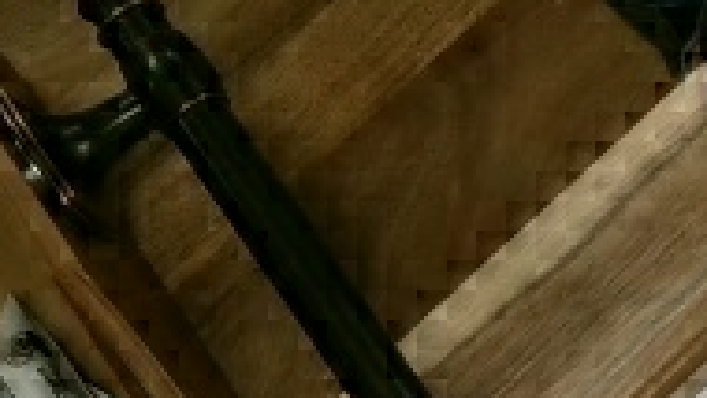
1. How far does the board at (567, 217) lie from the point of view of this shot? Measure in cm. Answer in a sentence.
The distance between the lens and the board at (567, 217) is 44 cm.
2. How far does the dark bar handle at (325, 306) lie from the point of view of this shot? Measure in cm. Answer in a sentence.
The range from the camera to the dark bar handle at (325, 306) is 37 cm.
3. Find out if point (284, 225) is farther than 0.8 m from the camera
nope
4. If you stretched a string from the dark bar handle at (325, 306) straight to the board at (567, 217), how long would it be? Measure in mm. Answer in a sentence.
The distance of the dark bar handle at (325, 306) from the board at (567, 217) is about 117 mm.
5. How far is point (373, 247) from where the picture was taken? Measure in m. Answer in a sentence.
From where the picture was taken, point (373, 247) is about 0.44 m away.
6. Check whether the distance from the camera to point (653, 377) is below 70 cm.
yep
